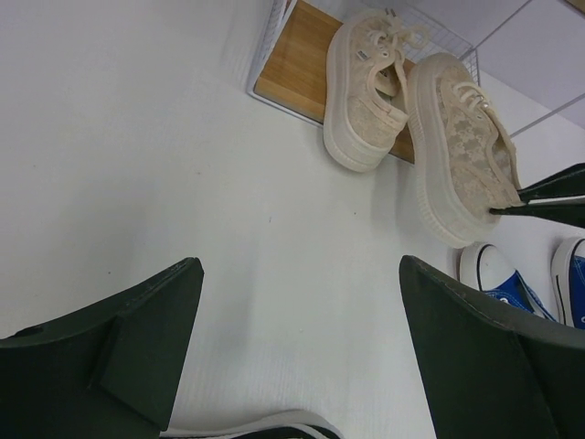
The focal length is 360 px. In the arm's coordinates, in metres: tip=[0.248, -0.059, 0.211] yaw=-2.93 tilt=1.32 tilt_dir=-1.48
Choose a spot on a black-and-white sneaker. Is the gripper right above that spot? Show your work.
Black-and-white sneaker: at (297, 424)
Going straight down, the gripper lands at: (203, 324)
Gap right in the picture ~ 0.073 m
Gap up in the picture ~ -0.076 m
Picture right, in the arm's axes = (cos(yaw), sin(yaw)) = (cos(-2.93), sin(-2.93)) = (-0.978, -0.210)
Picture up, in the arm's axes = (-sin(yaw), cos(yaw)) = (0.210, -0.978)
Move = gap right * picture right + gap up * picture up = 0.073 * (-0.978, -0.210) + (-0.076) * (0.210, -0.978) = (-0.087, 0.059) m
Goal = tip + move = (0.248, -0.059) + (-0.087, 0.059) = (0.161, 0.000) m
Length of the move = sqrt((-0.087)**2 + 0.059**2) = 0.105 m
Lined up (within 0.02 m)? 0.105 >= 0.02, so no
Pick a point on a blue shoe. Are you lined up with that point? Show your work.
Blue shoe: at (486, 272)
Going straight down, the gripper lands at: (203, 324)
Gap right in the picture ~ 0.327 m
Gap up in the picture ~ 0.077 m
Picture right, in the arm's axes = (cos(yaw), sin(yaw)) = (cos(-2.93), sin(-2.93)) = (-0.978, -0.210)
Picture up, in the arm's axes = (-sin(yaw), cos(yaw)) = (0.210, -0.978)
Move = gap right * picture right + gap up * picture up = 0.327 * (-0.978, -0.210) + 0.077 * (0.210, -0.978) = (-0.304, -0.144) m
Goal = tip + move = (0.248, -0.059) + (-0.304, -0.144) = (-0.056, -0.203) m
Length of the move = sqrt((-0.304)**2 + (-0.144)**2) = 0.336 m
Lined up (within 0.02 m)? 0.336 >= 0.02, so no
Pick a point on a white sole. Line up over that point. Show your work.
White sole: at (445, 215)
Going straight down, the gripper lands at: (203, 324)
Gap right in the picture ~ 0.196 m
Gap up in the picture ~ 0.100 m
Picture right, in the arm's axes = (cos(yaw), sin(yaw)) = (cos(-2.93), sin(-2.93)) = (-0.978, -0.210)
Picture up, in the arm's axes = (-sin(yaw), cos(yaw)) = (0.210, -0.978)
Move = gap right * picture right + gap up * picture up = 0.196 * (-0.978, -0.210) + 0.100 * (0.210, -0.978) = (-0.171, -0.139) m
Goal = tip + move = (0.248, -0.059) + (-0.171, -0.139) = (0.077, -0.198) m
Length of the move = sqrt((-0.171)**2 + (-0.139)**2) = 0.220 m
Lined up before moving (within 0.02 m)? 0.220 >= 0.02, so no
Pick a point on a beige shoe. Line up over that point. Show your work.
Beige shoe: at (463, 148)
Going straight down, the gripper lands at: (203, 324)
Gap right in the picture ~ 0.210 m
Gap up in the picture ~ 0.165 m
Picture right, in the arm's axes = (cos(yaw), sin(yaw)) = (cos(-2.93), sin(-2.93)) = (-0.978, -0.210)
Picture up, in the arm's axes = (-sin(yaw), cos(yaw)) = (0.210, -0.978)
Move = gap right * picture right + gap up * picture up = 0.210 * (-0.978, -0.210) + 0.165 * (0.210, -0.978) = (-0.171, -0.205) m
Goal = tip + move = (0.248, -0.059) + (-0.171, -0.205) = (0.077, -0.264) m
Length of the move = sqrt((-0.171)**2 + (-0.205)**2) = 0.267 m
Lined up before moving (within 0.02 m)? 0.267 >= 0.02, so no
